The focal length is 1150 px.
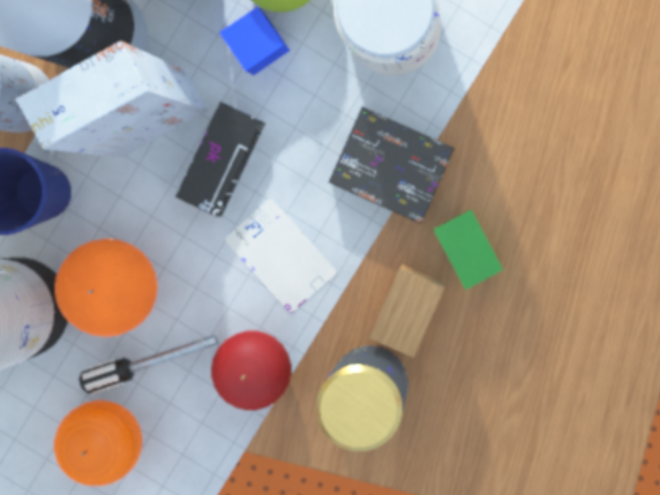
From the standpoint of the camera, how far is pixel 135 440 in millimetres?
976

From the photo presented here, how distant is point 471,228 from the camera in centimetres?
95.5

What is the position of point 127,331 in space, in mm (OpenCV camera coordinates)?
(-173, 72, 1017)

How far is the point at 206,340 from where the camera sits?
3.263 ft

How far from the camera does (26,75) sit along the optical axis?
0.961 m

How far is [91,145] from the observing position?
2.929 feet

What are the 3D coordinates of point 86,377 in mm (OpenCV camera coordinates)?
(-203, 109, 1001)

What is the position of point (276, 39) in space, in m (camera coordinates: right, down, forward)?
(-0.043, -0.171, 0.953)

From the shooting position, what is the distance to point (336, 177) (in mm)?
964

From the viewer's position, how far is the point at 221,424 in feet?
3.320

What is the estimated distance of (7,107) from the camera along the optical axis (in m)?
0.925

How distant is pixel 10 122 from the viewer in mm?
956
